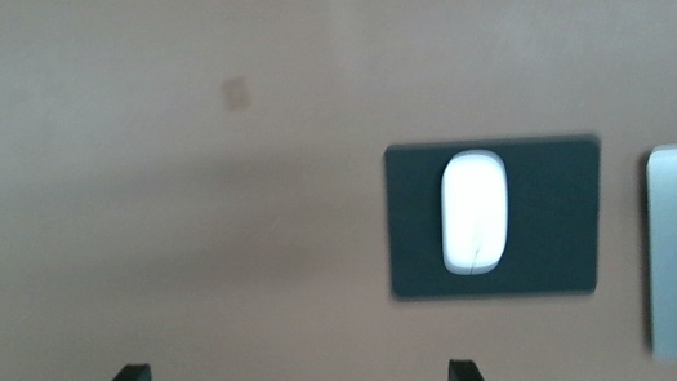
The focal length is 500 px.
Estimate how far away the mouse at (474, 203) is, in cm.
50.8
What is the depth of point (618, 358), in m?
0.51
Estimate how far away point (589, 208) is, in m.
0.49
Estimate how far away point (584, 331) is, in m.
0.51
